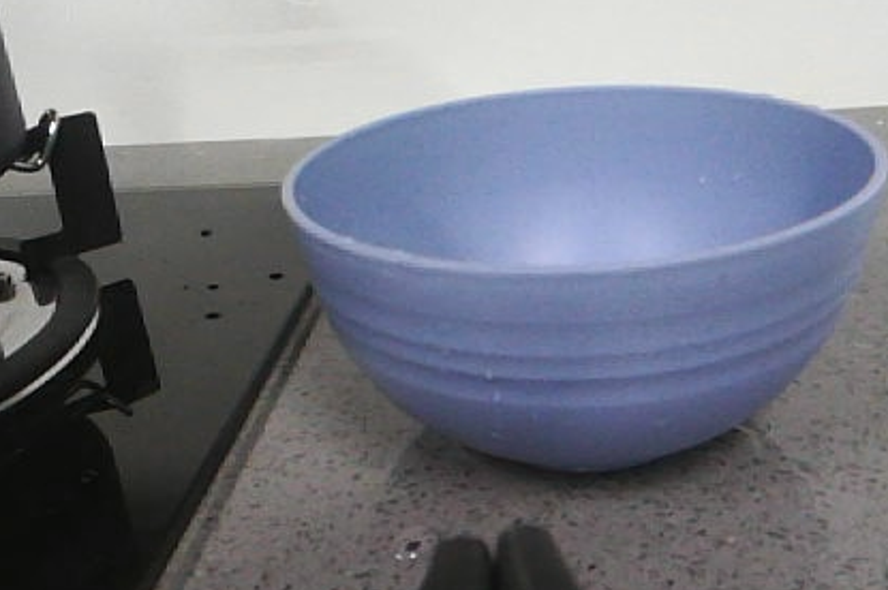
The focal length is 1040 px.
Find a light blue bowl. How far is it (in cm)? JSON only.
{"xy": [585, 276], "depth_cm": 20.2}
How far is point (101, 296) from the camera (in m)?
0.378
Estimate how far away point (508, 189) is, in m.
0.350
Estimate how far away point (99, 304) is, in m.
0.358
